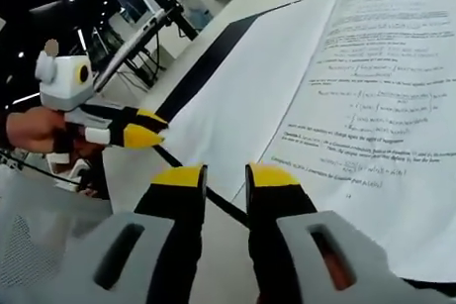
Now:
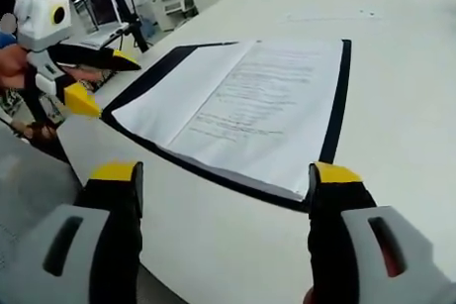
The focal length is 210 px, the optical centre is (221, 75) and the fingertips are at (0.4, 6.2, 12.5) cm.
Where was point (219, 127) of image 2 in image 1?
[334, 153]
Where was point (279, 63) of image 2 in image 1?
[393, 11]
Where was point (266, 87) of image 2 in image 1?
[395, 54]
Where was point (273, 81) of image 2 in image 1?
[401, 41]
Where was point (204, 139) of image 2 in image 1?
[312, 181]
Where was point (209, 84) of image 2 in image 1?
[293, 64]
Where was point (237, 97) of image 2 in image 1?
[352, 82]
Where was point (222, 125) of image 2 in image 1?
[339, 148]
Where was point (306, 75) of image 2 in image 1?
[444, 24]
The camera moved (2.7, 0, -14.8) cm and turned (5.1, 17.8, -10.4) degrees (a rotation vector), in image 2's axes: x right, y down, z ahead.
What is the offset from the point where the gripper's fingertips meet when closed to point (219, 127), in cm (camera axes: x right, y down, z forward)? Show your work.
In image 1: (334, 153)
Lens distortion: too large to triangulate
Depth by eye ≈ 26.7 cm
Right of the camera = (x − centre x) × depth ÷ focal length = (219 − 221) × 26.7 ÷ 210 = -0.3 cm
Down from the camera = (y − centre y) × depth ÷ focal length = (127 − 75) × 26.7 ÷ 210 = 6.6 cm
From the fingertips = (right, down, depth) − fingertips = (-0.3, 6.6, 26.7) − (0.4, 6.2, 12.5) = (-0.7, 0.4, 14.2) cm
Between the fingers? no
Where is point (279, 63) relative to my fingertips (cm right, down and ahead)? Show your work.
In image 1: (393, 11)
Lens distortion: too large to triangulate
Depth by eye ≈ 34.3 cm
Right of the camera ≈ 9.7 cm
Down from the camera ≈ -2.0 cm
From the fingertips = (right, down, depth) − fingertips = (9.7, -2.0, 34.3) − (0.4, 6.2, 12.5) = (9.3, -8.2, 21.8) cm
Between the fingers? no
